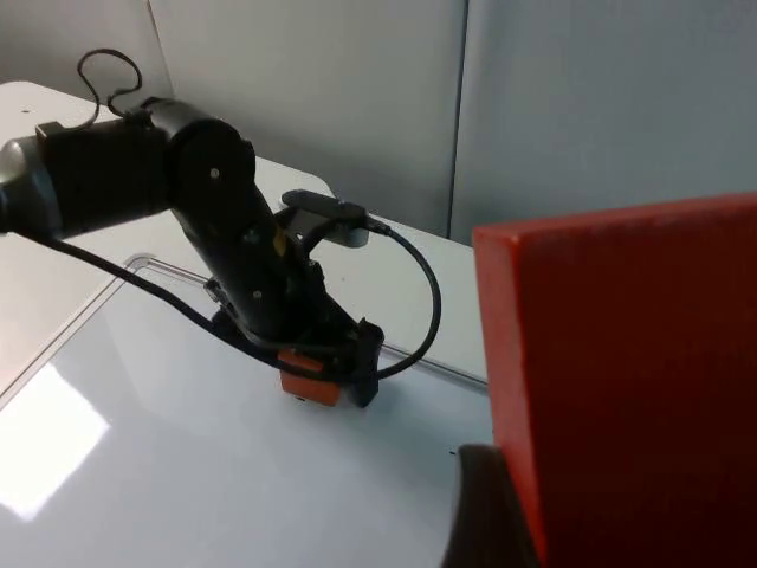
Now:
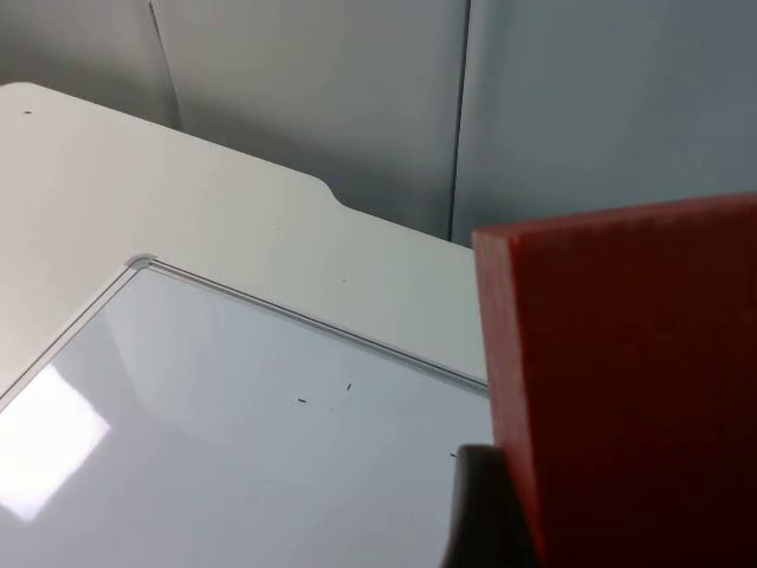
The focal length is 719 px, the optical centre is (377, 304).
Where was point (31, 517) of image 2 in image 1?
[30, 518]
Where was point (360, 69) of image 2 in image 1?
[359, 67]
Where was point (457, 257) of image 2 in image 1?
[457, 255]
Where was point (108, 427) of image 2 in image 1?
[107, 427]
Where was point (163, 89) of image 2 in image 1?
[162, 88]
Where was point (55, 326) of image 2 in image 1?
[54, 325]
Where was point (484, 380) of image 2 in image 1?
[484, 379]
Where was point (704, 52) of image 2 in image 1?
[704, 50]
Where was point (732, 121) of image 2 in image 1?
[733, 119]
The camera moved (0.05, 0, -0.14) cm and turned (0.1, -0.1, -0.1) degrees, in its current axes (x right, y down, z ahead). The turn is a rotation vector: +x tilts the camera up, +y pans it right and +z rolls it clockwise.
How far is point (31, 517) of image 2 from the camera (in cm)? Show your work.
In image 1: (30, 518)
Lens distortion: small
With the camera's turn undone = (30, 518) rotated by (-0.1, 0.1, 0.1) degrees = (31, 519)
Shift in y = 519 - 517 = 2 px, too small to triangulate
Depth by eye ≈ 55.5 cm
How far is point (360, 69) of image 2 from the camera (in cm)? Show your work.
In image 1: (359, 67)
Lens distortion: small
With the camera's turn undone = (359, 67) rotated by (-0.1, 0.1, 0.1) degrees = (361, 68)
Shift in x = 361 - 360 = 1 px, too small to triangulate
Depth by eye ≈ 74.0 cm
